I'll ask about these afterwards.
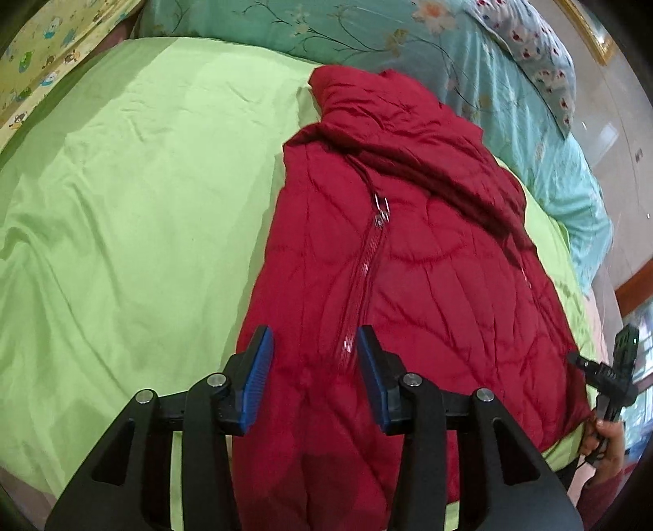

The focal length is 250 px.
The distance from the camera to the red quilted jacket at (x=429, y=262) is 20.9 cm.
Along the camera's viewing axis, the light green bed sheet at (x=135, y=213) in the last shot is 15.6 cm out.
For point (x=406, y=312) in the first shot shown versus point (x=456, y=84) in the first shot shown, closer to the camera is point (x=406, y=312) in the first shot shown.
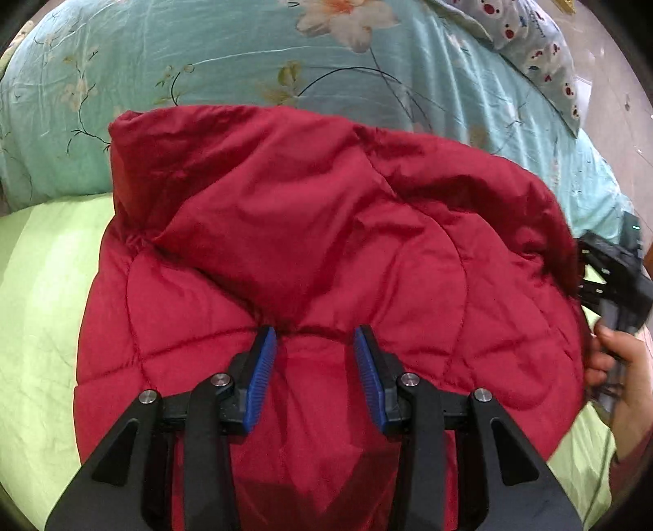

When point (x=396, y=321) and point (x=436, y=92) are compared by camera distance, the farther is point (x=436, y=92).
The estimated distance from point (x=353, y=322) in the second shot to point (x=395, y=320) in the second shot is 2.0 cm.
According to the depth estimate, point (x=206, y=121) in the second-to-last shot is 23.2 cm from the camera.
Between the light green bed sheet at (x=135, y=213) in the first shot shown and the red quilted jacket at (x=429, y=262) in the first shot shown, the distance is 25.1 cm.
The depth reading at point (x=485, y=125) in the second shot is 24.8 cm.
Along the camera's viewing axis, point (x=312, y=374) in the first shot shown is 12.8 cm out.
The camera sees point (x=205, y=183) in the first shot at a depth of 19.6 cm.
